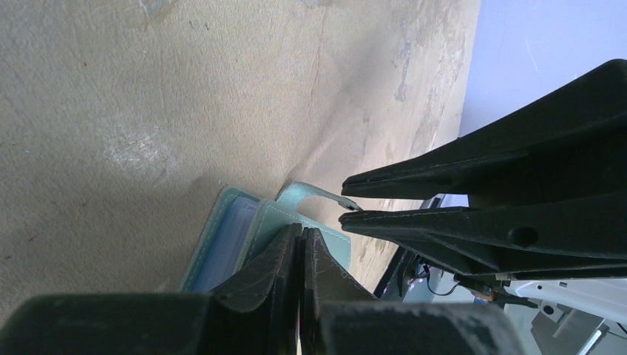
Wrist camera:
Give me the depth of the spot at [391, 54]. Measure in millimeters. 263 millimeters
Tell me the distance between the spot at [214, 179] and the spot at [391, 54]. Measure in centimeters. 19.4 centimeters
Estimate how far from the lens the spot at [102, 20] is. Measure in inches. 3.4 inches
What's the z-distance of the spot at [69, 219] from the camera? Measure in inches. 3.7 inches
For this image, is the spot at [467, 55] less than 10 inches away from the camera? no
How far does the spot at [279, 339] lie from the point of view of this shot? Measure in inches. 2.6 inches
